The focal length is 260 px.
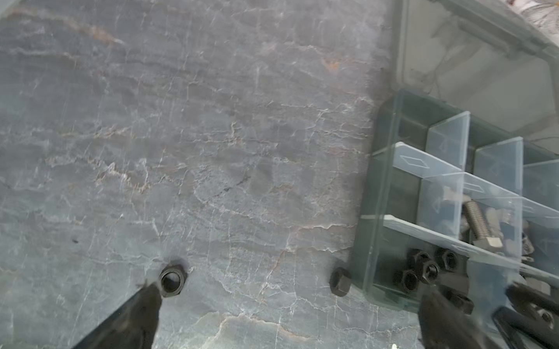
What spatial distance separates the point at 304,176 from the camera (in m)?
0.273

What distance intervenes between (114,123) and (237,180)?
122 mm

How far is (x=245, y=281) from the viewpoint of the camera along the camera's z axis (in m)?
0.248

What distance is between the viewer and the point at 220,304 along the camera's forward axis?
0.241 m

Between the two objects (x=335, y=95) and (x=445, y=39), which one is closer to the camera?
(x=335, y=95)

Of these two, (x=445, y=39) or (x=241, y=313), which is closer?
(x=241, y=313)

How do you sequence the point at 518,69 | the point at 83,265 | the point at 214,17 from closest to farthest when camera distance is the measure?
the point at 83,265
the point at 214,17
the point at 518,69

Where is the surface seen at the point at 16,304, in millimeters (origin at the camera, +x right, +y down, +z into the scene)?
(-197, 90, 211)

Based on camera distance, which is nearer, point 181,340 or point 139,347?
point 139,347

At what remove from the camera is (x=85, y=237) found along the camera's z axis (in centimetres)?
22.5

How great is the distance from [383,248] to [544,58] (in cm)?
40.6

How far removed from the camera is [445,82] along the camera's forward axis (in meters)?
0.331

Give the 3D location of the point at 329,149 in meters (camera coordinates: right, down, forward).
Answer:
(0.056, -0.027, 0.283)

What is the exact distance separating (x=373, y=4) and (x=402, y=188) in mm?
229

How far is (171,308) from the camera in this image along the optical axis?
23.2 cm

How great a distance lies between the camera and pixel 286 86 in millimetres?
282

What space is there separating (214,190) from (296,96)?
128mm

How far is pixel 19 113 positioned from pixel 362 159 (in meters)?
0.323

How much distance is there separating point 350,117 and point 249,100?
0.116 m

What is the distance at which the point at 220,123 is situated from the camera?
261 mm

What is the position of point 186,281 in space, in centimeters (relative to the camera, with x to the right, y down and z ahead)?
(-8.0, 8.6, 23.7)

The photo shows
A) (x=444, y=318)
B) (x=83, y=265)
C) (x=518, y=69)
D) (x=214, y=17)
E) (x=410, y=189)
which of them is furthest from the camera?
(x=518, y=69)

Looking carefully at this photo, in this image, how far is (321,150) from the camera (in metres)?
0.281
